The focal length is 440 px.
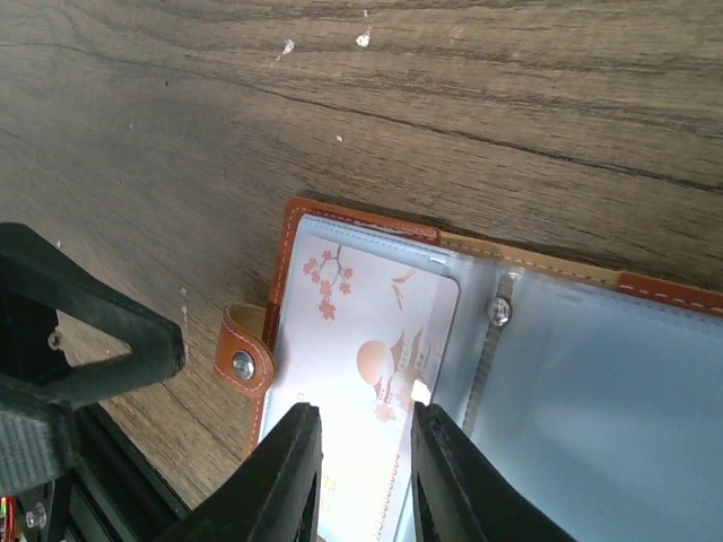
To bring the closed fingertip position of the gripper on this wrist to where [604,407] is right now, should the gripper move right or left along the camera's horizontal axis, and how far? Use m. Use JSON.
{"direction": "right", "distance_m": 0.049}

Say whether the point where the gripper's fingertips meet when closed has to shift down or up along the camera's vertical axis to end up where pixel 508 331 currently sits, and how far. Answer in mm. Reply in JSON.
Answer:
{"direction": "up", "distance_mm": 20}

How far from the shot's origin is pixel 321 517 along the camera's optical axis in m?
0.134

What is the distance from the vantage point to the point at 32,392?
8.8 cm

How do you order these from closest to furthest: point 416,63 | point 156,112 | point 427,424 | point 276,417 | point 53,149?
1. point 427,424
2. point 416,63
3. point 276,417
4. point 156,112
5. point 53,149

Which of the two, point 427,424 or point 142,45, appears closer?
point 427,424

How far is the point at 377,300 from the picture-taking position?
0.397 feet

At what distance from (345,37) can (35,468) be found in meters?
0.138

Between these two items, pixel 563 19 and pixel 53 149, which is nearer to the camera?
pixel 563 19

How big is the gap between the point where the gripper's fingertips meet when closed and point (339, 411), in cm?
3.6

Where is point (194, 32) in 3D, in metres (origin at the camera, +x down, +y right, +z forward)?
(-0.102, -0.070, 0.186)

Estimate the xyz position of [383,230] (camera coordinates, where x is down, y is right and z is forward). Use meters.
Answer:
(-0.011, 0.007, 0.125)

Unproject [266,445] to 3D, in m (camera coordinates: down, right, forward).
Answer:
(0.028, -0.015, 0.071)

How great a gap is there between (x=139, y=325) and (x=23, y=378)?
5.1cm

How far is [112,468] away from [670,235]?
0.283 meters

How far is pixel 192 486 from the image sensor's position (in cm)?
19.3

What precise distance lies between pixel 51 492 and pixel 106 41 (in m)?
0.261

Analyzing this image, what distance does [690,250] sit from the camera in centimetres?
8.8

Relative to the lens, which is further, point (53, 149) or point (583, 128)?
point (53, 149)

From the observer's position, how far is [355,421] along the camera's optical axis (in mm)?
126

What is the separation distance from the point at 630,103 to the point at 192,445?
0.654ft

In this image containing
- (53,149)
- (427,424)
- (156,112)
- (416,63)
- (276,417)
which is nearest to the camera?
(427,424)

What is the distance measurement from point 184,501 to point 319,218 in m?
0.151

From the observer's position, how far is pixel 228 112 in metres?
0.174

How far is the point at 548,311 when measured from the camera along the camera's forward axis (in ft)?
0.324

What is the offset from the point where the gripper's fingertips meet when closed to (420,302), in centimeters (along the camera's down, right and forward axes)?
(-2.6, 1.4, 1.8)

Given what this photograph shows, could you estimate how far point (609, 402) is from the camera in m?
0.090
